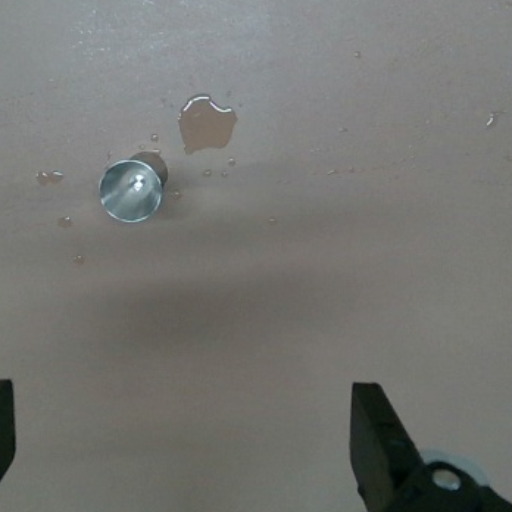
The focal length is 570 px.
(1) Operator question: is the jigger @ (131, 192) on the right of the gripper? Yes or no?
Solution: no
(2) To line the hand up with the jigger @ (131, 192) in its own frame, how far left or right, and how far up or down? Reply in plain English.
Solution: In the tool frame, pointing the fingers straight at the jigger @ (131, 192) calls for a shift of 58 millimetres to the left and 26 millimetres up.
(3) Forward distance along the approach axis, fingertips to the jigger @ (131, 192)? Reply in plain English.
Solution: The approach depth from the fingertips to the jigger @ (131, 192) is about 273 millimetres.
